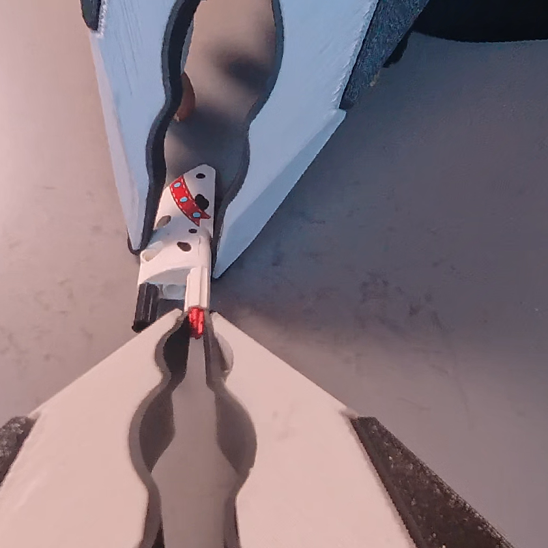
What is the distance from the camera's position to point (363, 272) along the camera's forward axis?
0.200 meters

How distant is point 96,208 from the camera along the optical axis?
18.9cm

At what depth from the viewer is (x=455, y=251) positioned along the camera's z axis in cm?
21.3

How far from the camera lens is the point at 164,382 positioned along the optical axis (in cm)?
10.3

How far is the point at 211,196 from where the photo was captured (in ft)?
0.624

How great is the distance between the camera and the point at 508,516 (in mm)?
169

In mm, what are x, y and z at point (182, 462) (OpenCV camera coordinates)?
(-29, 60, 154)

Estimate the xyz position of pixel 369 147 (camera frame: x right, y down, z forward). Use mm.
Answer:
(34, -46, 227)

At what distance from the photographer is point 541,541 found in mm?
168

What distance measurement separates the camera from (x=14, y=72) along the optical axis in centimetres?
20.7

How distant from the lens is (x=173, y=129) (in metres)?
0.211

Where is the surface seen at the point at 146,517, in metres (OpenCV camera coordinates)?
(-0.019, 0.036, 0.069)
